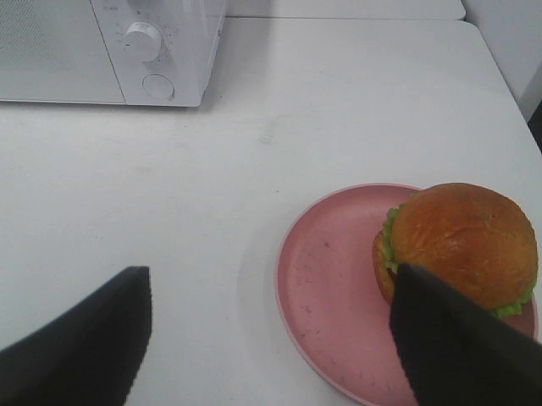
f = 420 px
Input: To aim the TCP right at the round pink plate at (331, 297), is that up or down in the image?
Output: down
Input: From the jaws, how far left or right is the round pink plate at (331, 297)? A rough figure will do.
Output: 6 cm right
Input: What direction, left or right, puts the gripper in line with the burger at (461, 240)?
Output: right
